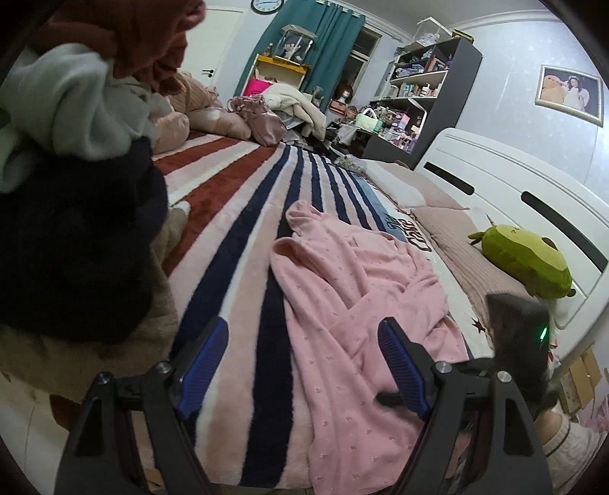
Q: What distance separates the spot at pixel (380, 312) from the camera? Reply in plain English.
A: Approximately 0.269 m.
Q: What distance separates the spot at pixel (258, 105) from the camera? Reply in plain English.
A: Approximately 0.839 m.
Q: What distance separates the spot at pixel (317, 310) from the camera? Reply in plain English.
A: Approximately 0.244 m.
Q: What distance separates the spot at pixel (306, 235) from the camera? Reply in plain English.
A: Approximately 0.343 m.
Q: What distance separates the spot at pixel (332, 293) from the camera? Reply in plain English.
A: Approximately 0.272 m.
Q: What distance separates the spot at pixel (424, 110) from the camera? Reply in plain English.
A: Approximately 1.418 m.
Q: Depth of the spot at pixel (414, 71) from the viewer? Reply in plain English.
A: The spot at pixel (414, 71) sits about 1.506 m away.
